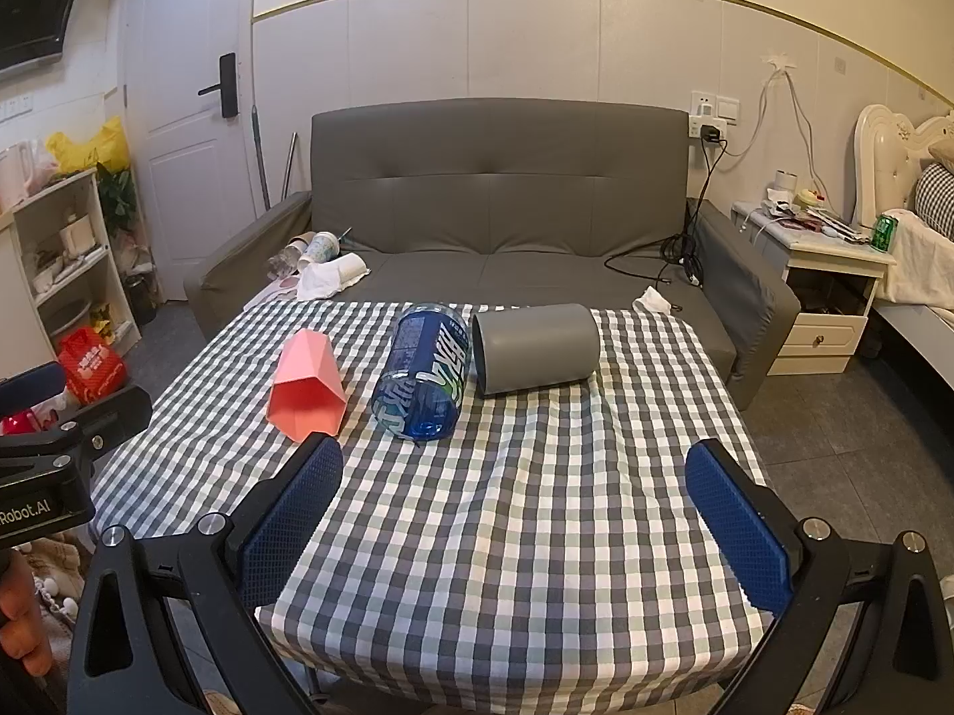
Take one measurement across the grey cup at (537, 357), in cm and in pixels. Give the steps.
Physical size ≈ 6.9 cm
Opposite edges: (532, 307), (541, 388)
Size in the image = sqrt((541 - 532)^2 + (388 - 307)^2) = 81 px
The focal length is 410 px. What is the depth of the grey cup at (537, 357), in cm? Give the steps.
Distance = focal length * physical size / size in the image = 410 * 6.9 / 81 = 34.9 cm
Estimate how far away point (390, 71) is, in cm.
108.7
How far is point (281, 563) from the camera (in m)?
0.066
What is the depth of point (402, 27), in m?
1.010
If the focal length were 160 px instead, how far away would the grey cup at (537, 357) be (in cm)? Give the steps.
Distance = focal length * physical size / size in the image = 160 * 6.9 / 81 = 13.6 cm
